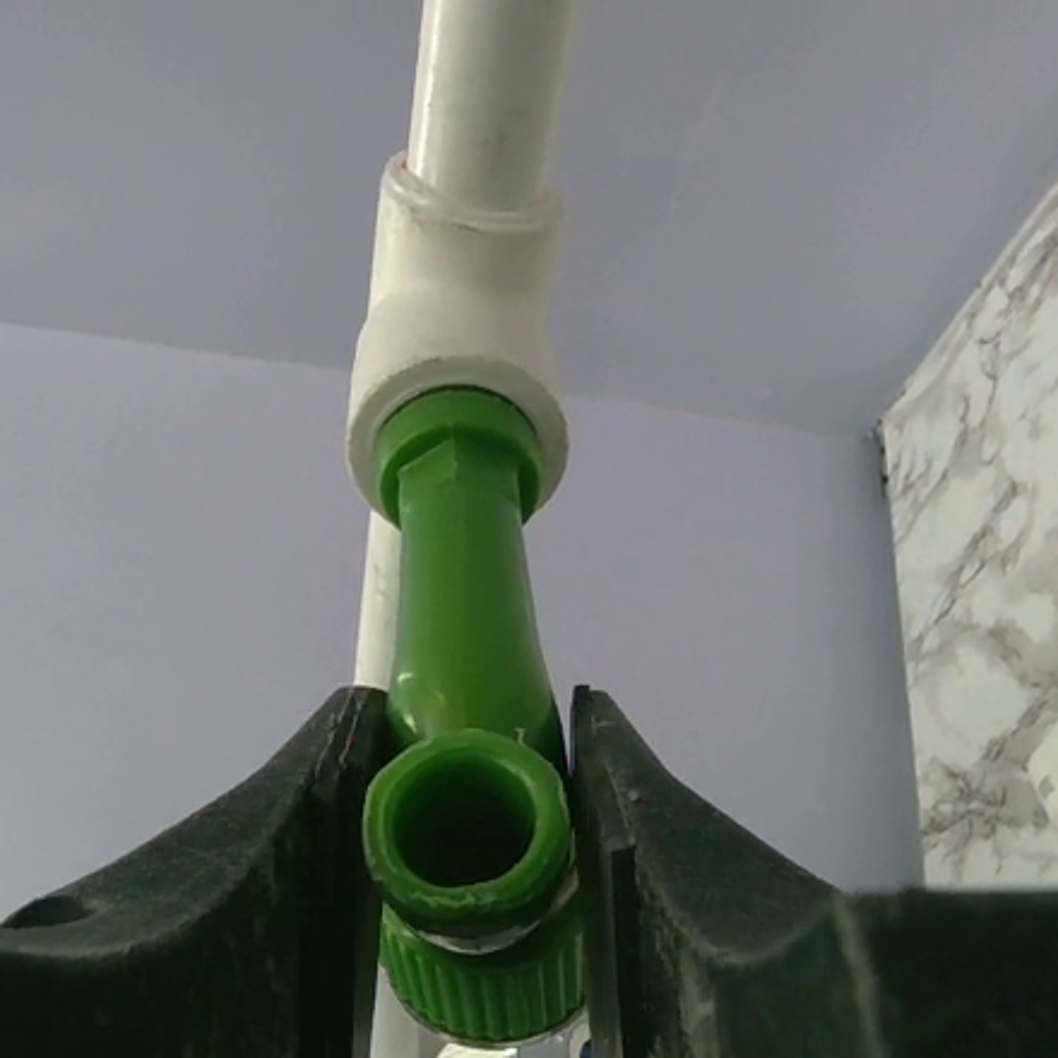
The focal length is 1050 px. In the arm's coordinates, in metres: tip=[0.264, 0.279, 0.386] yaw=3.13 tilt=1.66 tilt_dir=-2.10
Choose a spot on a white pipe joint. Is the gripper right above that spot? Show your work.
White pipe joint: pixel (458, 258)
Where the gripper would land: right of the image
Offset right in the image ≈ 0.058 m (measured parallel to the ground, though from here the point appears left of the landing spot)
Offset up in the image ≈ 0.051 m
Image right, in the arm's axes = (cos(yaw), sin(yaw)) = (cos(3.13), sin(3.13)) = (-1.000, 0.012)
Image up, in the arm's axes = (-sin(yaw), cos(yaw)) = (-0.012, -1.000)
Move = offset right × image right + offset up × image up = 0.058 × (-1.000, 0.012) + 0.051 × (-0.012, -1.000) = (-0.059, -0.050) m
New position = tip + move = (0.264, 0.279) + (-0.059, -0.050) = (0.205, 0.229) m
Length of the move = √((-0.059)² + (-0.050)²) = 0.077 m
Lined up (within 0.02 m)? 0.077 ≥ 0.02, so no
